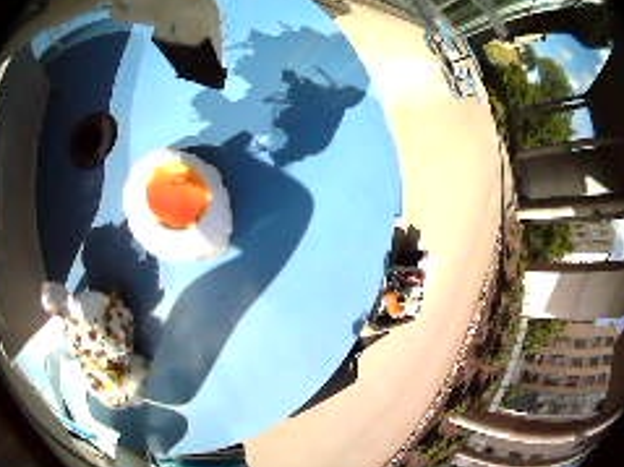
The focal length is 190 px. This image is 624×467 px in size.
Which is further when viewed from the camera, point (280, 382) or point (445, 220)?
point (445, 220)

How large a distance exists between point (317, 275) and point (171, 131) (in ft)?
0.97

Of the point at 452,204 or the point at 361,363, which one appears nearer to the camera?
the point at 361,363

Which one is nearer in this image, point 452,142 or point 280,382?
point 280,382

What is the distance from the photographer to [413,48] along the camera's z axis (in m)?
1.95

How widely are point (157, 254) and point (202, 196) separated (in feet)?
0.24

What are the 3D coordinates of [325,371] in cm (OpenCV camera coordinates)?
(2.3, 26.8, 34.1)

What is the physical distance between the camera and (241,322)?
0.855ft

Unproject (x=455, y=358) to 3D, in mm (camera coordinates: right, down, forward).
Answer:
(2723, 2560, 2911)

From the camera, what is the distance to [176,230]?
161 millimetres

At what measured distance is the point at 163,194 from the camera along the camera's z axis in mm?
152

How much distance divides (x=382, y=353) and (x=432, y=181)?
188.5 centimetres

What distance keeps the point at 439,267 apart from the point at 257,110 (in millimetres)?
2550

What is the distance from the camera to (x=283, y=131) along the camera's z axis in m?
0.27

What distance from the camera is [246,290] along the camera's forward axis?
0.26 meters

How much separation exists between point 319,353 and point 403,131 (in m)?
2.03

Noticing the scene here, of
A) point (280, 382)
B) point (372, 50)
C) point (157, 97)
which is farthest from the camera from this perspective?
point (372, 50)

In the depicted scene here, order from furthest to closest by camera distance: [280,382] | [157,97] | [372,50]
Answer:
[372,50]
[280,382]
[157,97]

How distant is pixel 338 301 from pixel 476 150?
186.75 inches

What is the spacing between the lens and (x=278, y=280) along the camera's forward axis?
0.29 m

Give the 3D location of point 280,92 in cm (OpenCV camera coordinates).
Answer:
(-5.3, -22.1, 26.1)

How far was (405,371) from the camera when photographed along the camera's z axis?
1.91 meters

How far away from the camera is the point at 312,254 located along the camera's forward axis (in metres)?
0.31
